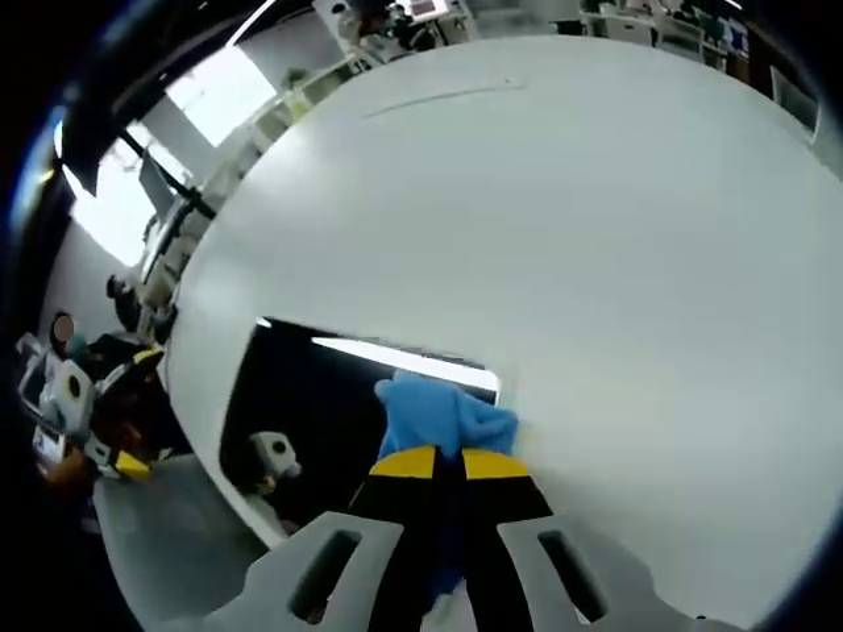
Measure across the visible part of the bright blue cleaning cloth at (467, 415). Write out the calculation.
Physical size ≈ 5.6 cm
Edge pixels: (387, 415), (514, 415)
Size in pixels = 514 − 387 = 127 px
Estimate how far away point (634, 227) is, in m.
0.144
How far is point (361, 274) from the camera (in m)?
0.205
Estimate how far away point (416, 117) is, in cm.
31.2
